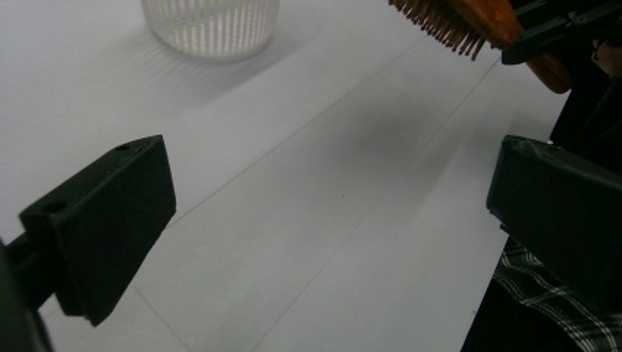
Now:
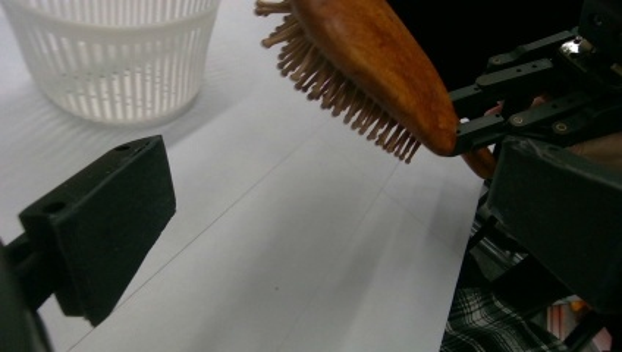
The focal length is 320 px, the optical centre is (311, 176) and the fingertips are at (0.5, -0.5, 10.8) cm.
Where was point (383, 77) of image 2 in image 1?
out of view
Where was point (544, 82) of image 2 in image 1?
out of view
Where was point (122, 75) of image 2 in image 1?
[209, 20]
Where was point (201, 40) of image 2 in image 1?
out of view
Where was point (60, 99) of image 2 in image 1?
[165, 37]
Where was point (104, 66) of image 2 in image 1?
[195, 13]
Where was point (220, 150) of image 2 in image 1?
[291, 83]
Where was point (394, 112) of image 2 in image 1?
[456, 4]
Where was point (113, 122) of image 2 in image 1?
[205, 56]
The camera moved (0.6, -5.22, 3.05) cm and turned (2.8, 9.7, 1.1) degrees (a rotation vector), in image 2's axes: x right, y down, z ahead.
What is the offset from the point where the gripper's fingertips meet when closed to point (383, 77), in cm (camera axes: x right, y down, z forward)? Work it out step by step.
In image 1: out of view, so can't triangulate
Depth by eye ≈ 13.8 cm
Right of the camera = (x - centre x) * depth / focal length = (383 - 311) * 13.8 / 320 = 3.1 cm
Down from the camera = (y - centre y) * depth / focal length = (77 - 176) * 13.8 / 320 = -4.3 cm
Offset = (right, down, depth) - fingertips = (3.1, -4.3, 13.8) - (0.5, -0.5, 10.8) = (2.6, -3.8, 3.0) cm
Is that point where the fingertips would close? no
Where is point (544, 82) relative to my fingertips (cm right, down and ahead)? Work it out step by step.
In image 1: out of view, so can't triangulate
Depth by eye ≈ 21.4 cm
Right of the camera ≈ 15.8 cm
Down from the camera ≈ -6.3 cm
Offset = (right, down, depth) - fingertips = (15.8, -6.3, 21.4) - (0.5, -0.5, 10.8) = (15.3, -5.8, 10.6) cm
Is that point where the fingertips would close? no
